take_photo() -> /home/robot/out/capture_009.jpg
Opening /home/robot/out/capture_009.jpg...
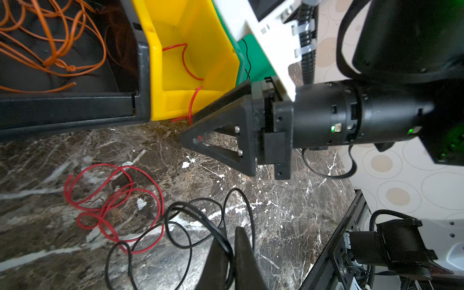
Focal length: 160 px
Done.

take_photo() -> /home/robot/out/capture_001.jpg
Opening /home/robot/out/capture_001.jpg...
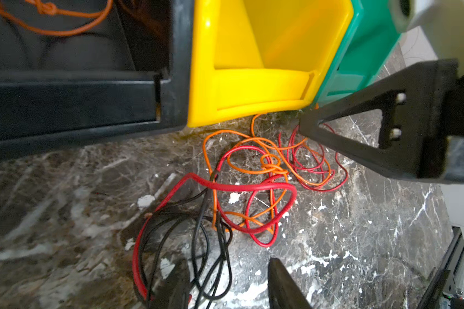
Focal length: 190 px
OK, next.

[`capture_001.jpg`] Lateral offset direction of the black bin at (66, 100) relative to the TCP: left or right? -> left
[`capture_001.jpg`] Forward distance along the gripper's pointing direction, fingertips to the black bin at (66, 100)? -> 0.4 inches
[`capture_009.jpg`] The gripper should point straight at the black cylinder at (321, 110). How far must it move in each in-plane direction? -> 3.0 inches to the right, 2.0 inches up
